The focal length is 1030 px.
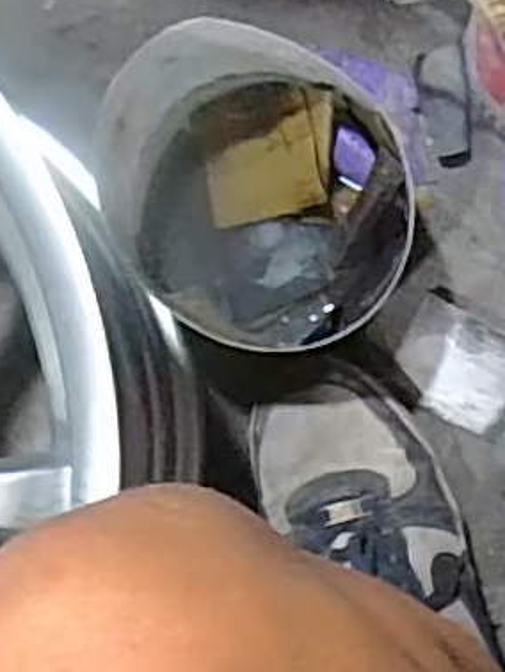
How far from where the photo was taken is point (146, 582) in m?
0.153

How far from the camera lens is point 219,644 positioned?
14.7 centimetres

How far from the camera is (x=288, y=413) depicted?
566mm

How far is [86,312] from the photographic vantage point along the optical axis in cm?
41.5

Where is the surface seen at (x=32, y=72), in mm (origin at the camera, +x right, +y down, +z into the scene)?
(-125, -152, 641)

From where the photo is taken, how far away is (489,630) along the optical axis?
0.596m

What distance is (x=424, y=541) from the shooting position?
0.550 metres

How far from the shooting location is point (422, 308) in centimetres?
59.9

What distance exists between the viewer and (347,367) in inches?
22.62

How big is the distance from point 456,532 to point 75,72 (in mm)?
347

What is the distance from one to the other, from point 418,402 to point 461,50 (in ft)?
0.664

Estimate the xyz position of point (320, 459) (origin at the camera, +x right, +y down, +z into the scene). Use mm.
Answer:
(38, 68, 556)

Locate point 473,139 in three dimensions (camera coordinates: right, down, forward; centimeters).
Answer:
(13.0, -11.4, 59.9)

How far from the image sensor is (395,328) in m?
0.603

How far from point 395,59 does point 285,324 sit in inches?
6.68
